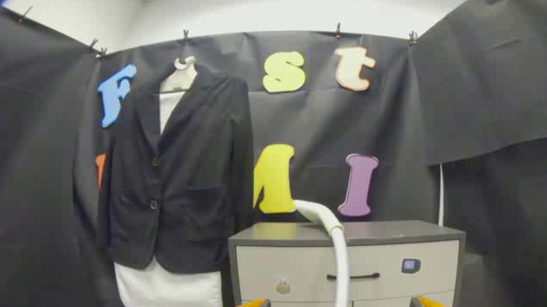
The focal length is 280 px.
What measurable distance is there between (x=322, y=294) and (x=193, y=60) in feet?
2.761

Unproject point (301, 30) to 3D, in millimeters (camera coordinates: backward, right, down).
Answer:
(-1317, 96, -726)

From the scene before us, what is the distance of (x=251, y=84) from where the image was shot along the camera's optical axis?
1248mm

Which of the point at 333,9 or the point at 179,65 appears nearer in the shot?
the point at 179,65

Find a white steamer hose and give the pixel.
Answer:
(338,283)

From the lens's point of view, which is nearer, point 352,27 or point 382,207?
point 382,207

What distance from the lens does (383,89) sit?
120.8 cm

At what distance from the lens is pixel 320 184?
3.739 feet

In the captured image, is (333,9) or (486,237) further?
(333,9)

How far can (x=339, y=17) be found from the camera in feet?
4.364

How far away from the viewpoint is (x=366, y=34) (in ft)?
4.154

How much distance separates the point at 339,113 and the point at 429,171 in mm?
488

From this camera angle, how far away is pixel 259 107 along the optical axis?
121.6 centimetres

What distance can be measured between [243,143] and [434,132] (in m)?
0.788

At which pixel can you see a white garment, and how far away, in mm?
[170,294], 599 mm

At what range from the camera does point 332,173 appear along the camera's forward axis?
1.148 meters

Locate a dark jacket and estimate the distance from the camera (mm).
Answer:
(178,176), 694 mm

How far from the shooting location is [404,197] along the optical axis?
110.7cm

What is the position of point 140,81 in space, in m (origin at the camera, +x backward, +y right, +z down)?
(-1.325, -0.713, -0.453)

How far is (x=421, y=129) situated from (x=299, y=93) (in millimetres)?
575
